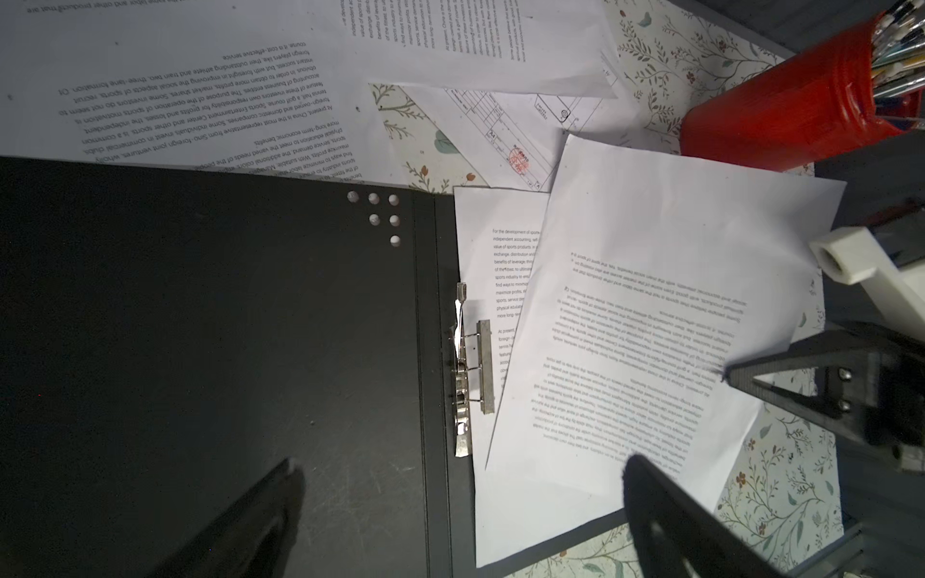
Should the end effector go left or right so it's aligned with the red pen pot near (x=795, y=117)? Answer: Right
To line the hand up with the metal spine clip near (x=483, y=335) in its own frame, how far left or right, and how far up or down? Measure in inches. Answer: Right by 0.7 in, down by 2.3 in
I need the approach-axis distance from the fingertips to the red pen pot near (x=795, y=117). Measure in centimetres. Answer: 27.7 cm
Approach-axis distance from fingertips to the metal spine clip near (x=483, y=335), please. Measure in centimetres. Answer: 15.4 cm
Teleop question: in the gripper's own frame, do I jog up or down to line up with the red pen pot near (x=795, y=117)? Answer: Up
